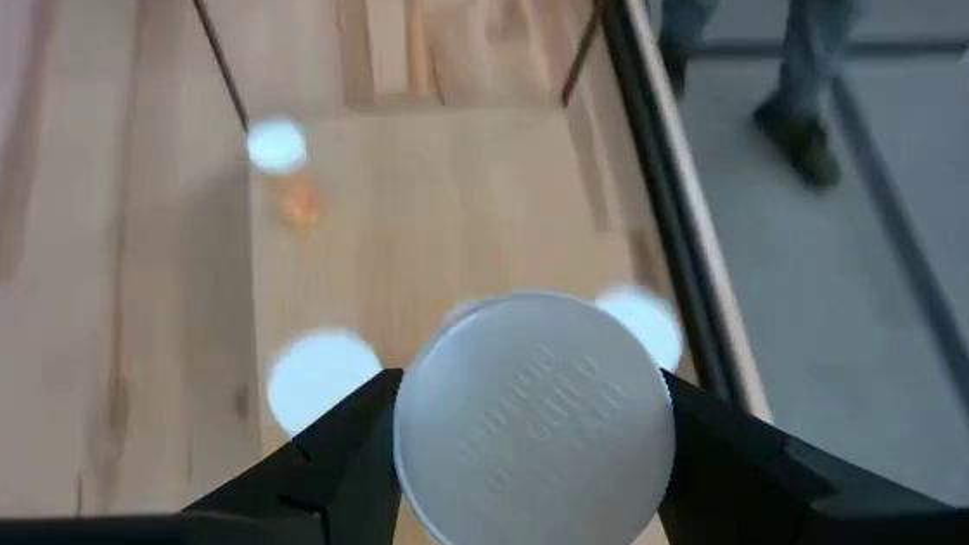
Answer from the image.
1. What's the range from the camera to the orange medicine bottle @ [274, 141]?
Roughly 26.3 cm from the viewpoint.
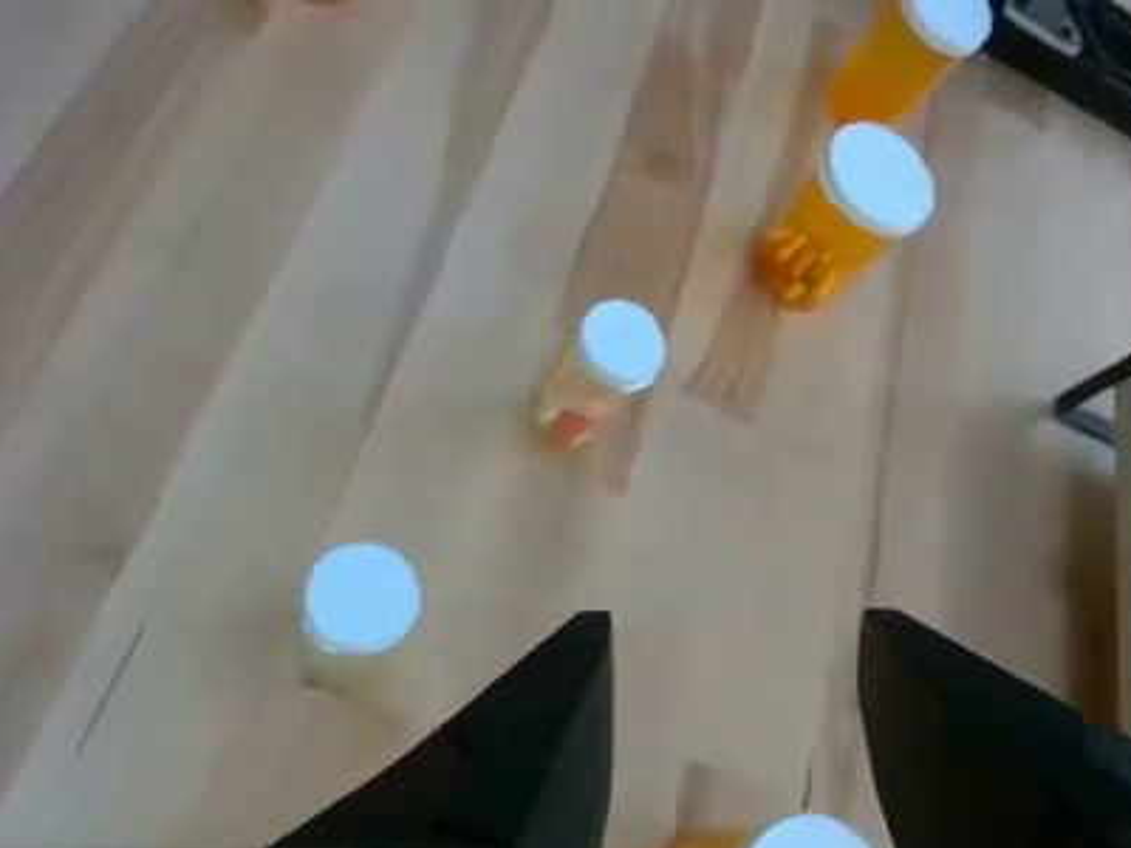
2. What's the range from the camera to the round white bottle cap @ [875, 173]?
Roughly 33.2 cm from the viewpoint.
